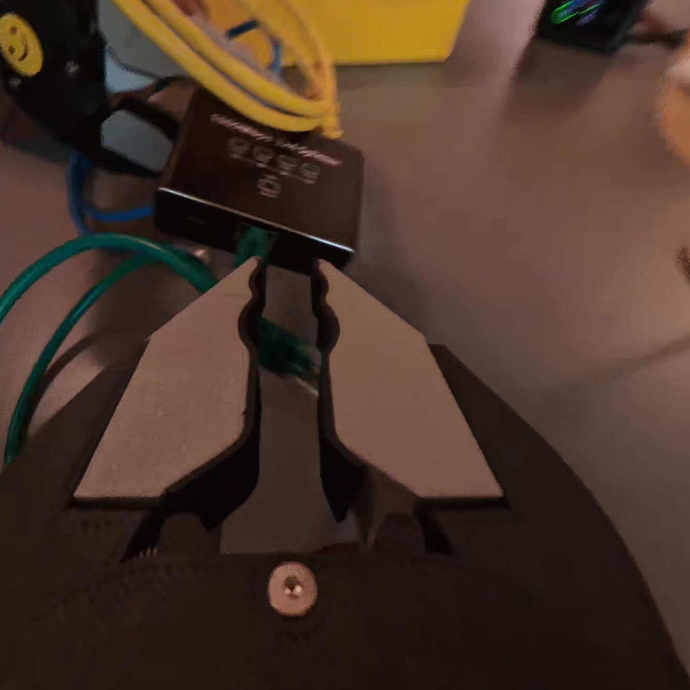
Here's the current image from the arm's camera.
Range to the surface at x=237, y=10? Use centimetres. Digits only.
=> 30.7
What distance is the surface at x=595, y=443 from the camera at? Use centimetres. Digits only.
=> 21.9
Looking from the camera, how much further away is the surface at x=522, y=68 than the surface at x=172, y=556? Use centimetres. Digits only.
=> 31.3
